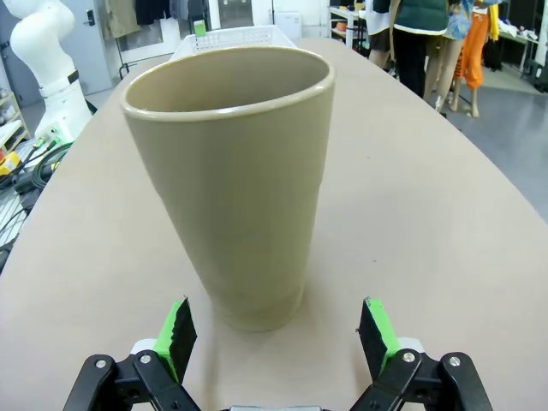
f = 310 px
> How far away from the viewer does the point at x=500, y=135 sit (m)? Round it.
Approximately 2.06 m
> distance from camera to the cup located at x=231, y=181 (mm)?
Approximately 103 mm
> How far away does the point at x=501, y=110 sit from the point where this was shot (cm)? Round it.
Approximately 243 cm
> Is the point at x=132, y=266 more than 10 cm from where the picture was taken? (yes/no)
Yes
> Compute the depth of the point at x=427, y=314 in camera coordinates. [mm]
Approximately 197 mm
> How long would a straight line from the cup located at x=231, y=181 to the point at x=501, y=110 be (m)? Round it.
Approximately 3.44 m
